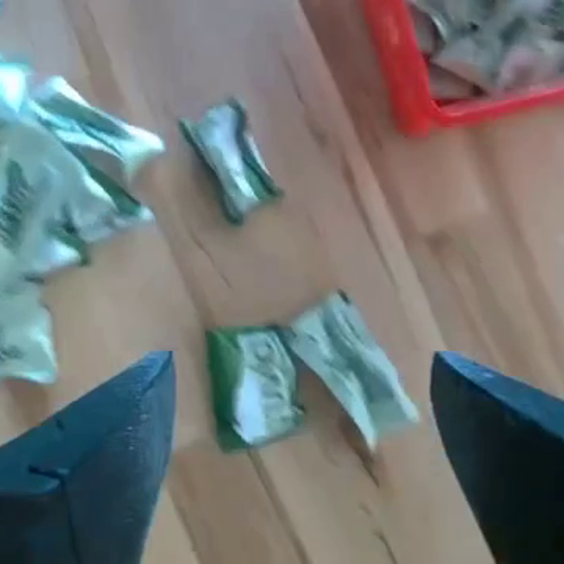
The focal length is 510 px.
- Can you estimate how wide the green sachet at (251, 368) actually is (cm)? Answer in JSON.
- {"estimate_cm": 3.4}
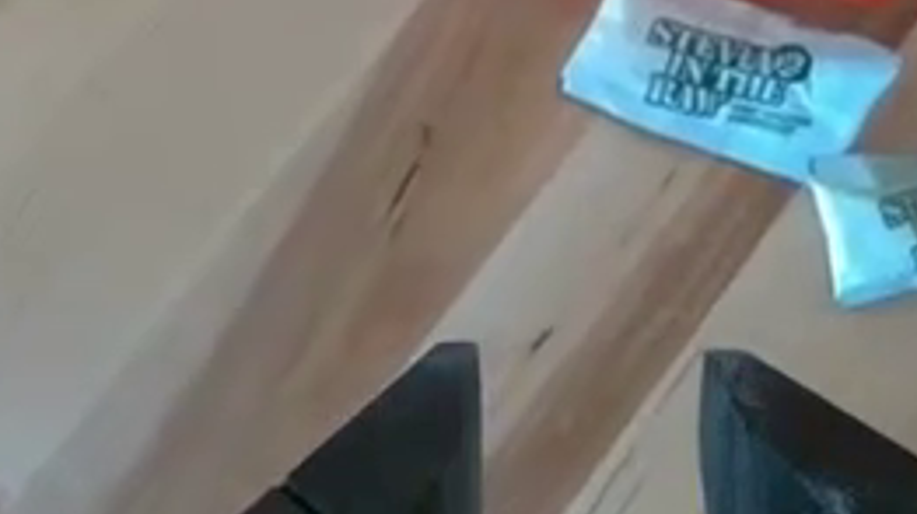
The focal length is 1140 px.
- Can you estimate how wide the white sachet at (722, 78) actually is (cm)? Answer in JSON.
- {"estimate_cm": 3.0}
